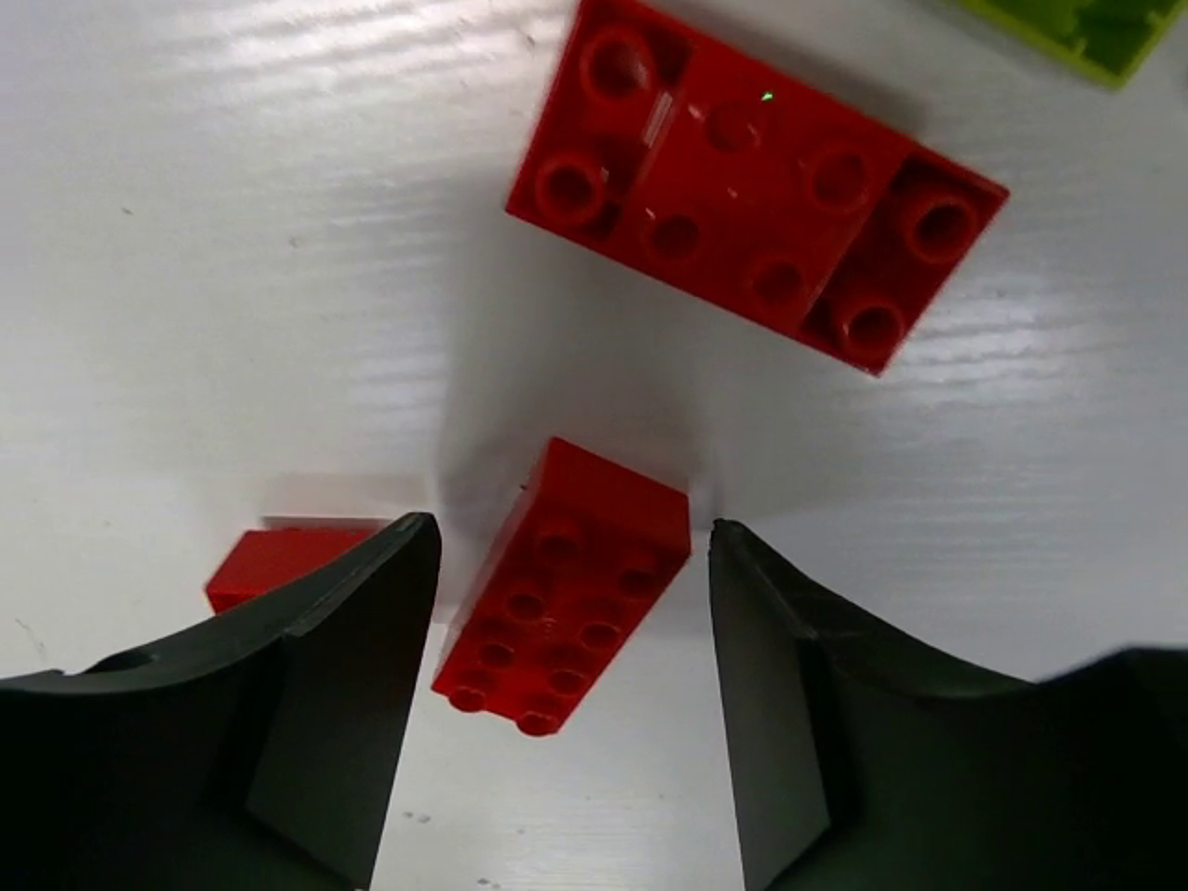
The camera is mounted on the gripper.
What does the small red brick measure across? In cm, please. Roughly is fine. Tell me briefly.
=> Somewhere near 3 cm.
